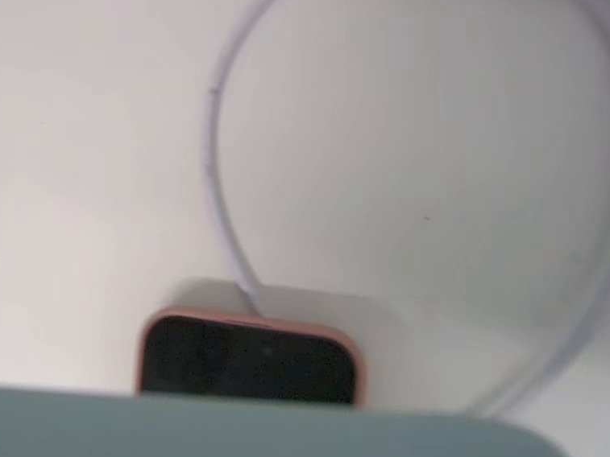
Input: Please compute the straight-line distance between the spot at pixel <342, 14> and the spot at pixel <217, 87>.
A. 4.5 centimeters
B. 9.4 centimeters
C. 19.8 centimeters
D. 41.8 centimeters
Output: A
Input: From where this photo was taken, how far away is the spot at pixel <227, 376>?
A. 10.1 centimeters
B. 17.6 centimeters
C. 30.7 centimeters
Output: B
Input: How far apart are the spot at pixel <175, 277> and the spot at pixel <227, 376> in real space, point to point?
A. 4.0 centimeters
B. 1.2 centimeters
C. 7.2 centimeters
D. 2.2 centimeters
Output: A
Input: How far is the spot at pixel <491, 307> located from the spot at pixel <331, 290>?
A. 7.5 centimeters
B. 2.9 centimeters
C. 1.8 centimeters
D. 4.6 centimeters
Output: D
